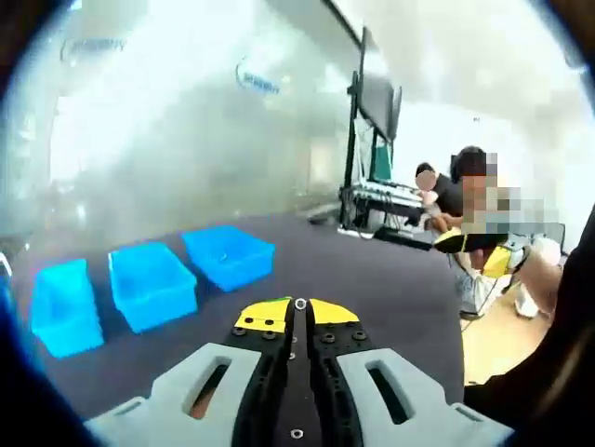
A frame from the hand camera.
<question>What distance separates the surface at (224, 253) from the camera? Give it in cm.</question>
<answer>40.7</answer>
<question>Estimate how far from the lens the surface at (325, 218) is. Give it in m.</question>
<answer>0.728</answer>
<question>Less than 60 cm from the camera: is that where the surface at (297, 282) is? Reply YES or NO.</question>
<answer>YES</answer>
